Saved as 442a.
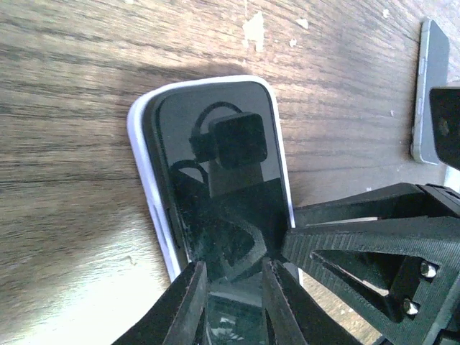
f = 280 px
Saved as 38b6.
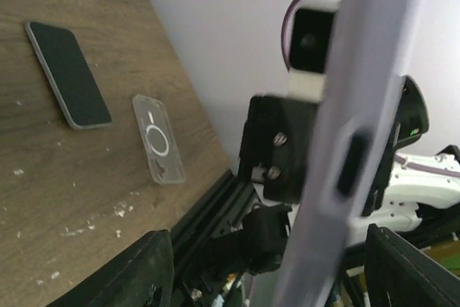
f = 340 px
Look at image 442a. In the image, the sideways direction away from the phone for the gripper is left.
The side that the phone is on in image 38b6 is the left.
